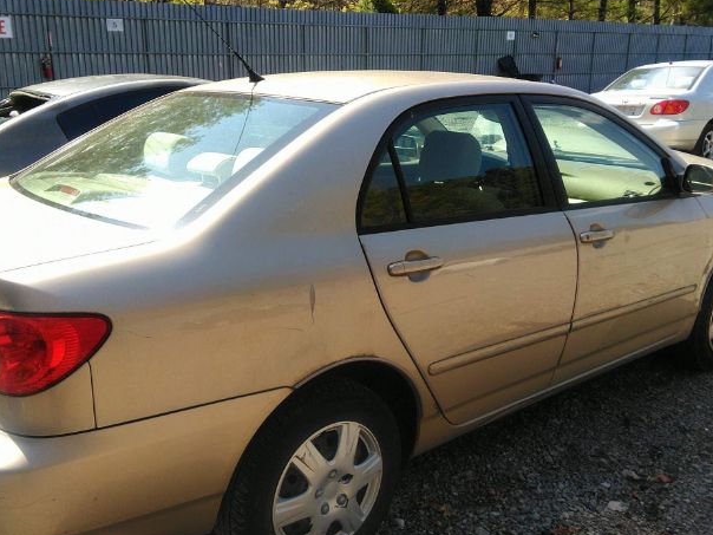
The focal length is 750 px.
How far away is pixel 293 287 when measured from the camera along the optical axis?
2205mm

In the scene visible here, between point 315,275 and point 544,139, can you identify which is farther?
point 544,139

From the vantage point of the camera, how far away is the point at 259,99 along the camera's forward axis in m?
2.89

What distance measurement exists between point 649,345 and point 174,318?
8.74ft

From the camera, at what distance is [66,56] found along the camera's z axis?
1333 cm

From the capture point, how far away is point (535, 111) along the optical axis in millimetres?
3229

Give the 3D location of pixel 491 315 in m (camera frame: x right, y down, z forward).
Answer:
(0.50, 0.18, 2.81)

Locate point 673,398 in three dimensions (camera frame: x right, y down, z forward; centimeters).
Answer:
(164, 68, 401)

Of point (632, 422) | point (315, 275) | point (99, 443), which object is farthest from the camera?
point (632, 422)

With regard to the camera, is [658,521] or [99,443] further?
[658,521]

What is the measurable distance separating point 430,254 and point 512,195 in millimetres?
621

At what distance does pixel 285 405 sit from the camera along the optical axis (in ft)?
7.40

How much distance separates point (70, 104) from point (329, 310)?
13.2ft

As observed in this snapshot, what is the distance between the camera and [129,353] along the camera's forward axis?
1904mm

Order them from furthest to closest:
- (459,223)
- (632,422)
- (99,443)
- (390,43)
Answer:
(390,43), (632,422), (459,223), (99,443)

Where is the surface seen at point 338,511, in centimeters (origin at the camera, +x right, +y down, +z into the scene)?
(-6, 81, 249)

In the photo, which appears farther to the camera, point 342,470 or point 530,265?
point 530,265

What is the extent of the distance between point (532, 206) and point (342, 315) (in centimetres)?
112

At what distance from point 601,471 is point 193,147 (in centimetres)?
218

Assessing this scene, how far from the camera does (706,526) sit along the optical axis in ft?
9.60

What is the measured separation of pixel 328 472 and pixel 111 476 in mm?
759

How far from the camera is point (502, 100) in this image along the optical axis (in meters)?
3.12

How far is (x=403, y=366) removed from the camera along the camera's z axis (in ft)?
8.31
